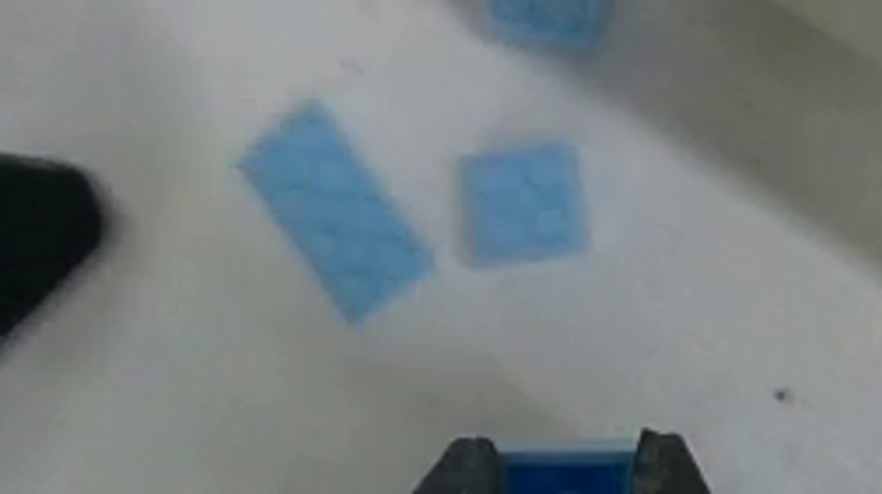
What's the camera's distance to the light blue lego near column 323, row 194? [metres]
0.210

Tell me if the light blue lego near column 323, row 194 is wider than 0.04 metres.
Nope

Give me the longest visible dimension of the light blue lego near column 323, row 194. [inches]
1.2

